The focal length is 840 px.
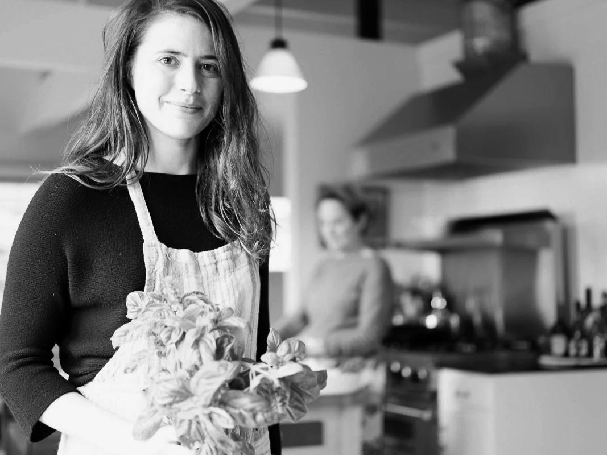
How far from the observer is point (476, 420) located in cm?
377

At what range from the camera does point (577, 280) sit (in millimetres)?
4354

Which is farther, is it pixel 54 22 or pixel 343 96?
pixel 343 96

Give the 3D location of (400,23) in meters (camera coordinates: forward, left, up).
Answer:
(6.44, -0.74, 1.56)

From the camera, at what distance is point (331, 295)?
4.17m

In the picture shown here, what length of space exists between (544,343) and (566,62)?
4.96ft

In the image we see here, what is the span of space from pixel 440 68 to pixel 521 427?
2707mm

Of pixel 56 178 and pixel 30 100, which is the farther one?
pixel 30 100

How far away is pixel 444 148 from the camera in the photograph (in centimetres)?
434

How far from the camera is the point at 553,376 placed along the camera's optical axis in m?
3.78

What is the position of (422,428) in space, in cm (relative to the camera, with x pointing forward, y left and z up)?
(405, -57, -97)

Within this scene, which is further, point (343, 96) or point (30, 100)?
point (30, 100)

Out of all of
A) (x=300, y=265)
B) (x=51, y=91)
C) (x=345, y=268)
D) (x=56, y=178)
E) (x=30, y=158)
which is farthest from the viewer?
(x=30, y=158)

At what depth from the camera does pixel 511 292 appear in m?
4.63

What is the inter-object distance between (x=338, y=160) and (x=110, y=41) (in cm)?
420

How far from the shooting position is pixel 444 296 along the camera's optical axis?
5.16m

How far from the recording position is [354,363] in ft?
11.7

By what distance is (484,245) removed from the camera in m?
4.59

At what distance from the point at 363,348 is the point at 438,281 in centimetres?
149

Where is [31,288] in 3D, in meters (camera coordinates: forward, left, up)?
(1.12, 0.36, -0.08)

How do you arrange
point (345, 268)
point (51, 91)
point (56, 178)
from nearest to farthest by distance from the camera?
point (56, 178)
point (345, 268)
point (51, 91)

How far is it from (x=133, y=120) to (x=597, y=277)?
3.42 m

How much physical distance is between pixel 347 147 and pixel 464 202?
84 centimetres
